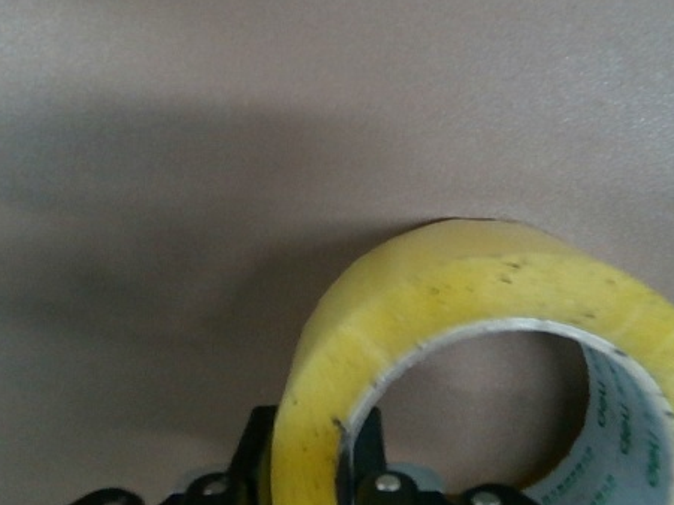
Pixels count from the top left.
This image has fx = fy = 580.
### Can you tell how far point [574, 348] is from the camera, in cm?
17.2 centimetres

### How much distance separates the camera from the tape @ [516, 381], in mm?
176 millimetres

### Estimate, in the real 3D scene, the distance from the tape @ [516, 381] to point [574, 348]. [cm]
2.0 centimetres

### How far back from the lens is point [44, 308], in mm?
190 millimetres

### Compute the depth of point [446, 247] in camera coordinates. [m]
0.137 metres

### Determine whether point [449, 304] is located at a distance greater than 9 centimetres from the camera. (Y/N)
Y

